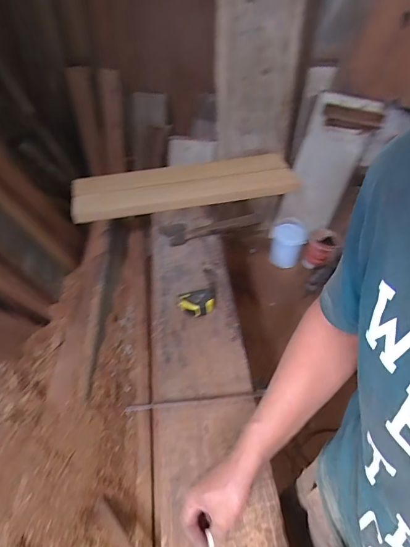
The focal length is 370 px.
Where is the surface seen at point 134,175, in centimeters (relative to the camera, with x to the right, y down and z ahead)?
(-24.9, -34.7, 130.6)

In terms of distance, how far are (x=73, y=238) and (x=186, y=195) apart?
61.7 cm

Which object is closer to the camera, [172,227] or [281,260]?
[172,227]

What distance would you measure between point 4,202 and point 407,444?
1.24 meters

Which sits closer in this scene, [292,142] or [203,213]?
[203,213]

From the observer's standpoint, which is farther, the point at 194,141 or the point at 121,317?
the point at 194,141

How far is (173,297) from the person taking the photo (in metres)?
0.95

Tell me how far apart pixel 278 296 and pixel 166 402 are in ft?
5.05

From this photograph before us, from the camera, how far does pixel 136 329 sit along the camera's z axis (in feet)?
3.80

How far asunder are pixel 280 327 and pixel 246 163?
820 millimetres

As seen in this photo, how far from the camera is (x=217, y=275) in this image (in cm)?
102.8

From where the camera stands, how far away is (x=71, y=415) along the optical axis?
35.42 inches

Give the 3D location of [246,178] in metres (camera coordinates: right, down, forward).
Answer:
(0.151, -0.345, 1.330)

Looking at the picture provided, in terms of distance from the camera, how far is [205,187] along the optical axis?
1281 millimetres

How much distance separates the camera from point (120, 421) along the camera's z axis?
924mm

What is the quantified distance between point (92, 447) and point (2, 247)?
2.058 ft

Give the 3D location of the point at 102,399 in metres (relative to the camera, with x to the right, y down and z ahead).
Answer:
(-0.265, 0.326, 0.954)

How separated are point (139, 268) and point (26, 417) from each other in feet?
2.15

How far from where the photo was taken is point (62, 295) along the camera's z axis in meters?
1.24

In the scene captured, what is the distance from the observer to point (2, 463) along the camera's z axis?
798 millimetres

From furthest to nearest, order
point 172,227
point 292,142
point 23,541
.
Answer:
1. point 292,142
2. point 172,227
3. point 23,541

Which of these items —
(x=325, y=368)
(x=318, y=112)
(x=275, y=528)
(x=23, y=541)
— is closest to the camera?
(x=325, y=368)

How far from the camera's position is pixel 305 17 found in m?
1.76
